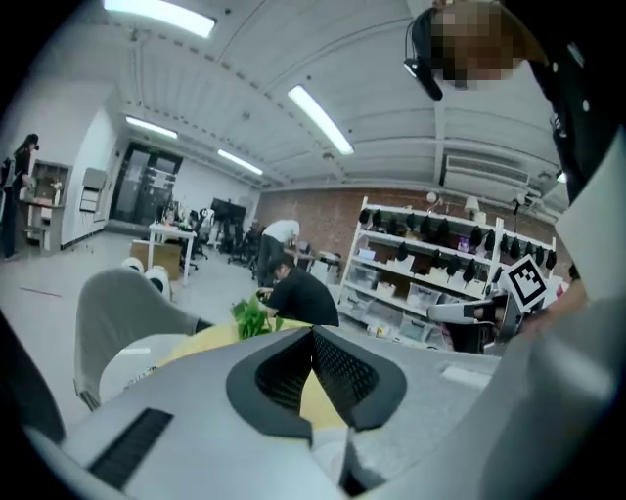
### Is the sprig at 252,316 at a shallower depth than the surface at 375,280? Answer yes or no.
yes

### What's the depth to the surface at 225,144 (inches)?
114.2 inches

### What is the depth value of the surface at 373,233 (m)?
2.168 meters

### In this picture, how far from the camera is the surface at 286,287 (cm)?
111.5 centimeters

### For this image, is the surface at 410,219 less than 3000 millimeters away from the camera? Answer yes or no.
yes

